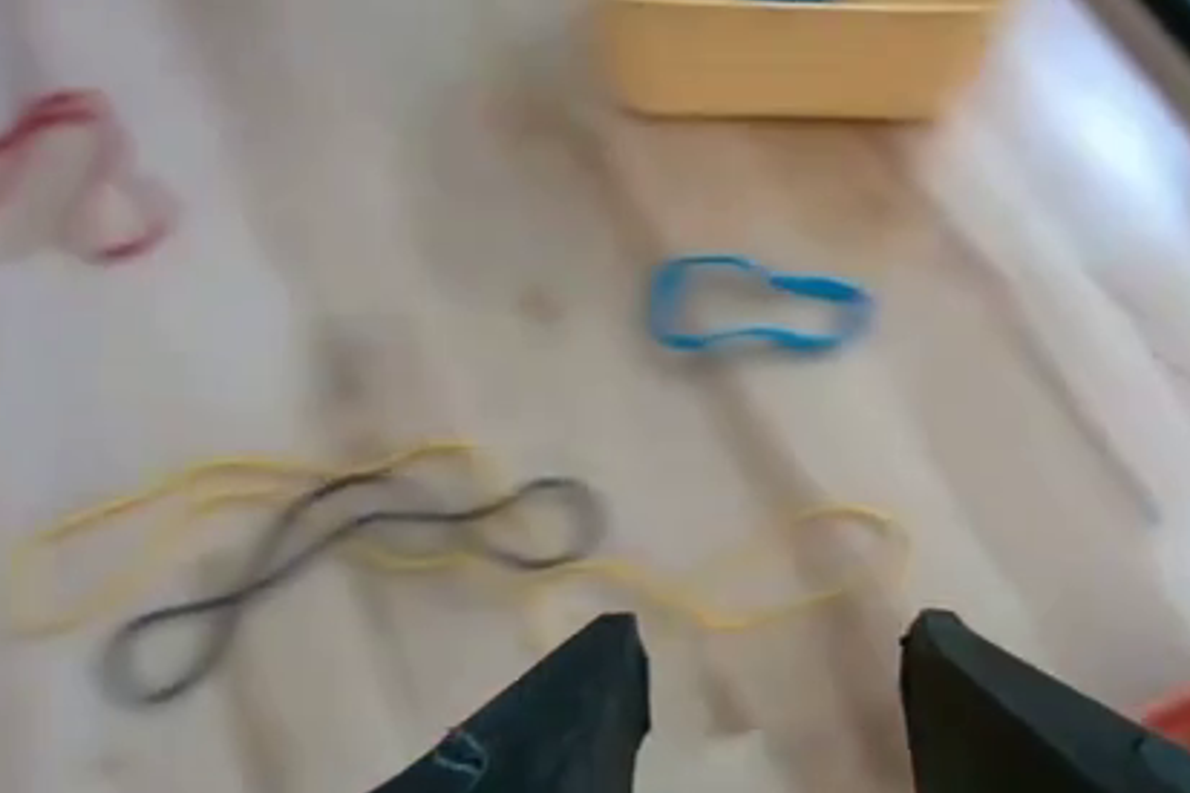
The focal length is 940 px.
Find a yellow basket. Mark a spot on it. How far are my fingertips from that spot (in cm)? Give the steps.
Where the fingertips would meet: at (790, 658), depth ~ 10.9 cm
Yellow basket: at (871, 56), depth ~ 31.1 cm
Forward = object depth - fingertip depth = 31.1 - 10.9 = 20.2 cm
Right of the fingertips ~ 4.7 cm
Down from the fingertips ~ -16.6 cm
Total distance = sqrt(forward**2 + right**2 + down**2) = sqrt(20.2**2 + 4.7**2 + (-16.6)**2) = 26.6 cm
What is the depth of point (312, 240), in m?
0.319
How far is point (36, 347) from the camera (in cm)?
29.9
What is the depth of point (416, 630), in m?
0.268
